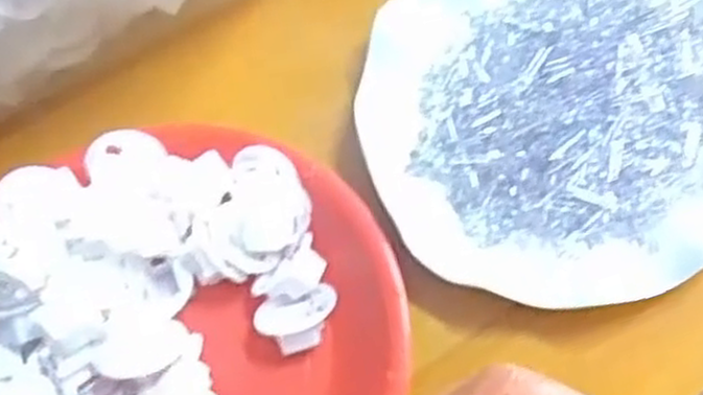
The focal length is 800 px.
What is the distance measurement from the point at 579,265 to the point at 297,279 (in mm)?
118

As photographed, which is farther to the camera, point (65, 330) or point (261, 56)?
point (261, 56)

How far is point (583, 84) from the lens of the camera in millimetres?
331

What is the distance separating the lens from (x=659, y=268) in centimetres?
31.2

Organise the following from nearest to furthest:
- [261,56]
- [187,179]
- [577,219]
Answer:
[577,219], [187,179], [261,56]

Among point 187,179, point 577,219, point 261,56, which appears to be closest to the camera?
point 577,219

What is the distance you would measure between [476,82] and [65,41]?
0.178 meters

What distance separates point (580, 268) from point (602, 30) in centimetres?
10.7

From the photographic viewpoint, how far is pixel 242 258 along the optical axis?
35.4 centimetres

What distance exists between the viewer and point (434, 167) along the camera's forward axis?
1.133ft

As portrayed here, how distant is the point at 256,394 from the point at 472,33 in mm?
183

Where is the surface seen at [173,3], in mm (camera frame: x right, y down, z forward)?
(-77, -89, 391)

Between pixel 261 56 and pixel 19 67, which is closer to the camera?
pixel 19 67

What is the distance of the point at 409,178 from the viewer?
349 mm

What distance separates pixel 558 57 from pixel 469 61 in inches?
1.60

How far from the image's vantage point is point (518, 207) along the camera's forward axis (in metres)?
0.332

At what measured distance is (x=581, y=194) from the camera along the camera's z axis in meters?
0.325

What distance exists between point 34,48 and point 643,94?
0.260 m

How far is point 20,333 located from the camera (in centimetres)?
35.5

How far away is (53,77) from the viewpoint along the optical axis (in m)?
0.400

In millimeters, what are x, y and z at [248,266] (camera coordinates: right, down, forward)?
(-40, 29, 354)

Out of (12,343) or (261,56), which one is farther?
(261,56)

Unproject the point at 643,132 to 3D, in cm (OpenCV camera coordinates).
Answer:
(12.5, -2.8, 32.7)
